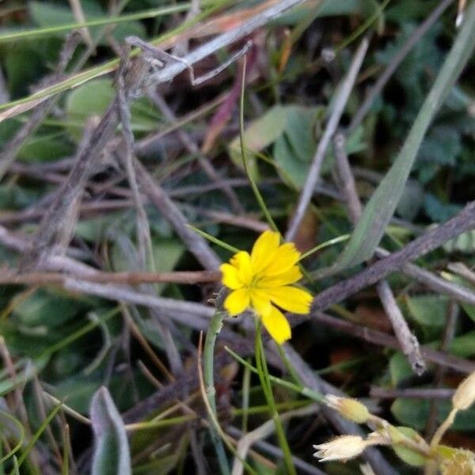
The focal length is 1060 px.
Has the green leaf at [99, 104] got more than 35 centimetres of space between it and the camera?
no
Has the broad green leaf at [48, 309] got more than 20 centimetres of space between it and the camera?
no
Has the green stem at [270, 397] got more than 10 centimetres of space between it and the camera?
yes
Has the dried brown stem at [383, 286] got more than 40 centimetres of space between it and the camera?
no
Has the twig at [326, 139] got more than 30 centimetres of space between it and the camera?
no
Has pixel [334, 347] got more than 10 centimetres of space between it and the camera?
yes
